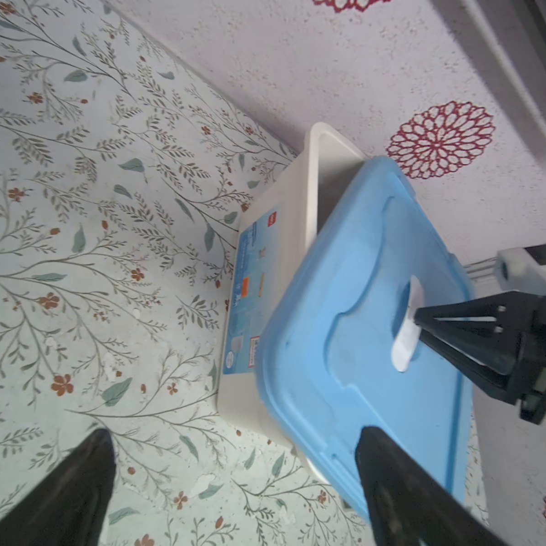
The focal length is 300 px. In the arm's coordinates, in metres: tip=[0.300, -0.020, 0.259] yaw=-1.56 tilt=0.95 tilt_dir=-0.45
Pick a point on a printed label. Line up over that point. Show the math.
Printed label: at (250, 303)
Where the gripper would land: (96, 409)
Offset right in the picture ≈ 0.137 m
Offset up in the picture ≈ 0.104 m
Picture right, in the arm's axes = (cos(yaw), sin(yaw)) = (cos(-1.56), sin(-1.56)) = (0.011, -1.000)
Picture up, in the arm's axes = (-sin(yaw), cos(yaw)) = (1.000, 0.011)
Move = offset right * picture right + offset up * picture up = 0.137 * (0.011, -1.000) + 0.104 * (1.000, 0.011) = (0.106, -0.136) m
Target = tip + move = (0.300, -0.020) + (0.106, -0.136) = (0.406, -0.156) m
Length of the move = sqrt(0.106^2 + (-0.136)^2) = 0.172 m
Lined up already (within 0.02 m)? 0.172 >= 0.02, so no
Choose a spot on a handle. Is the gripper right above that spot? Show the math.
Handle: at (407, 340)
Where the gripper would land: (96, 409)
Offset right in the picture ≈ 0.241 m
Offset up in the picture ≈ 0.057 m
Picture right, in the arm's axes = (cos(yaw), sin(yaw)) = (cos(-1.56), sin(-1.56)) = (0.011, -1.000)
Picture up, in the arm's axes = (-sin(yaw), cos(yaw)) = (1.000, 0.011)
Move = offset right * picture right + offset up * picture up = 0.241 * (0.011, -1.000) + 0.057 * (1.000, 0.011) = (0.060, -0.240) m
Target = tip + move = (0.300, -0.020) + (0.060, -0.240) = (0.360, -0.260) m
Length of the move = sqrt(0.060^2 + (-0.240)^2) = 0.247 m
Lined up (within 0.02 m)? 0.247 >= 0.02, so no
